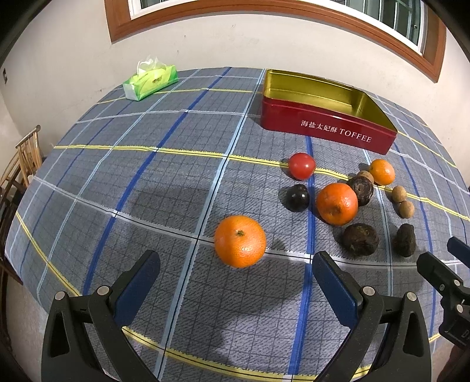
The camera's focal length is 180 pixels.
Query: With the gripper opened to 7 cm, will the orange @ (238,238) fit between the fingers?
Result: yes
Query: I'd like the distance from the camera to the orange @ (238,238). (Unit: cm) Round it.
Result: 13 cm from the camera.
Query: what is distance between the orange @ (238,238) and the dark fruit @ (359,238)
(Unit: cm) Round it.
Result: The distance is about 11 cm.
